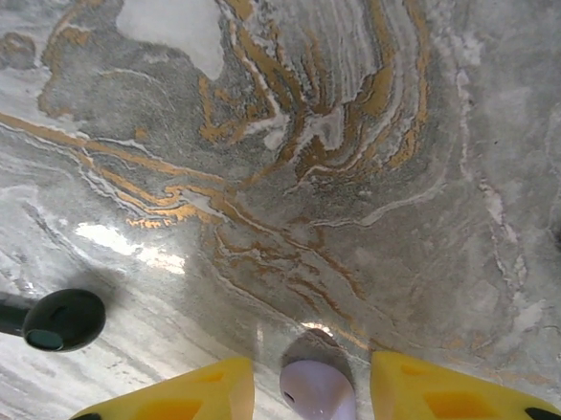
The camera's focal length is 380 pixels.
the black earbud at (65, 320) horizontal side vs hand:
Left.
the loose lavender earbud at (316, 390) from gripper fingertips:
0.005 metres.
